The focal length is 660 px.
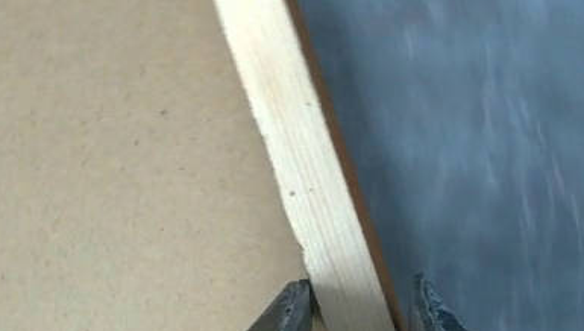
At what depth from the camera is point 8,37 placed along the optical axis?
0.580 ft

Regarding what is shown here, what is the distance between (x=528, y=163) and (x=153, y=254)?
0.310ft

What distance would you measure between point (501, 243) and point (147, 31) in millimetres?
101

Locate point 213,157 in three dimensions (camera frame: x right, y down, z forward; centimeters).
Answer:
(-1.9, -0.2, 16.5)

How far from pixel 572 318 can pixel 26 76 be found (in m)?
0.148

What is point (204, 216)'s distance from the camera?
0.165 metres

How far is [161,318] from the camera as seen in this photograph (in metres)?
0.166

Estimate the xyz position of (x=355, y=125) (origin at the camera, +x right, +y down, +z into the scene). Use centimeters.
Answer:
(1.6, -1.0, 16.0)

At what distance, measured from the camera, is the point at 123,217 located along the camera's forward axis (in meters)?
0.169

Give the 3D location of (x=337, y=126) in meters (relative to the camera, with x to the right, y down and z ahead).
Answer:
(0.011, -0.009, 0.159)

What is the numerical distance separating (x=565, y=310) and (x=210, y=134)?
0.316 feet

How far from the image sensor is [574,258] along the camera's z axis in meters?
0.148

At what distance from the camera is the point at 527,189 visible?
151 mm

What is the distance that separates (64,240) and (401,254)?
85 millimetres

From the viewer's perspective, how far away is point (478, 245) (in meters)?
0.153

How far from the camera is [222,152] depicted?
16.5 cm

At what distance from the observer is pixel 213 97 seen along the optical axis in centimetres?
16.6

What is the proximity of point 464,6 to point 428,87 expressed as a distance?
0.021 m
